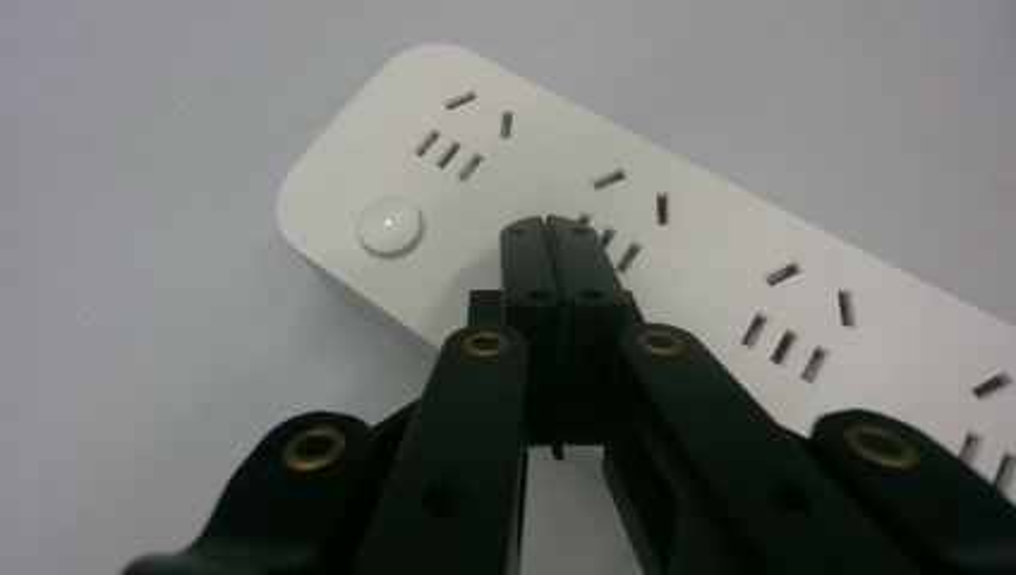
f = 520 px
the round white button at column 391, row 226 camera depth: 12 centimetres
